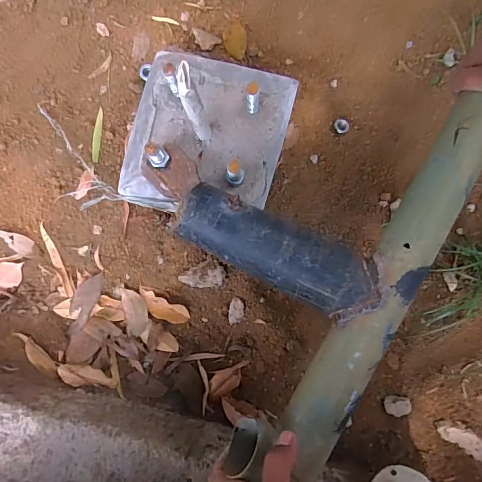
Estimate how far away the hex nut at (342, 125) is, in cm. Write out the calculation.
Edge pixels: (341, 118), (341, 134)
Physical size ≈ 2.5 cm
Size in the image = 134 − 118 = 16 px
Focal length ≈ 400 px
Depth = focal length × physical size ÷ size in the image = 400 × 2.5 ÷ 16 = 62.5 cm
